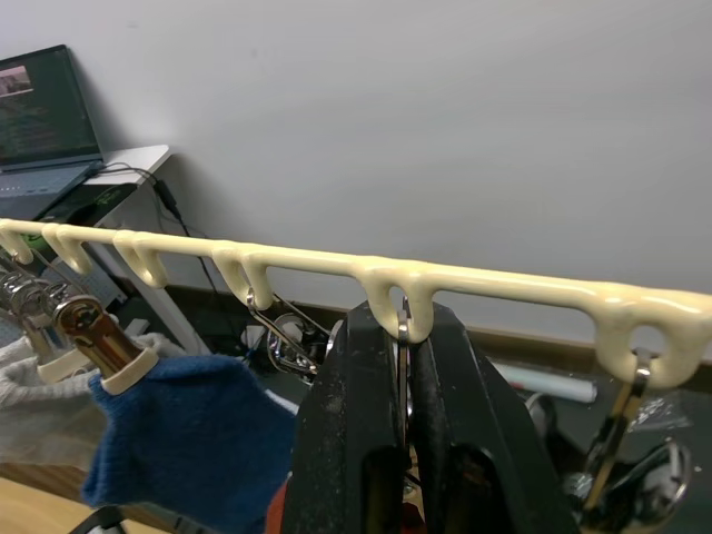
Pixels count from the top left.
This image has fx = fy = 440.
The picture puts point (284, 52) at a depth of 0.754 m.
The camera depth at point (460, 384) is 0.067 m.
From the lens, point (621, 323) is about 0.068 m away.
The depth of point (275, 89) is 0.806 m.
